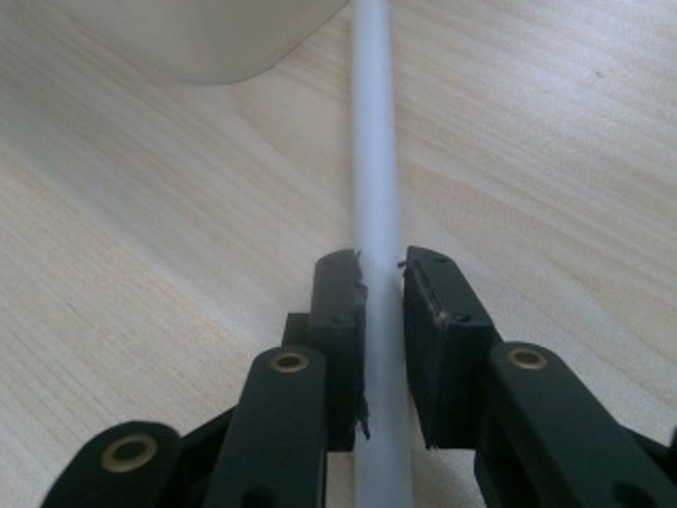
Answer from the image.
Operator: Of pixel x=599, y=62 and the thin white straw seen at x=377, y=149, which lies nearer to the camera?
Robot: The thin white straw seen at x=377, y=149
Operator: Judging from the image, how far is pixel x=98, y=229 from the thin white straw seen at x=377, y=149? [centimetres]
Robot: 8.1 centimetres
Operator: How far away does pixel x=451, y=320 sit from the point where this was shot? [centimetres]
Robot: 7.4 centimetres
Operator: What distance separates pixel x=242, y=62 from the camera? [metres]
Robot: 0.142 metres
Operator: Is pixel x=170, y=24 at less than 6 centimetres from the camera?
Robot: No
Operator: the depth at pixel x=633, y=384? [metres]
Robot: 0.106 metres
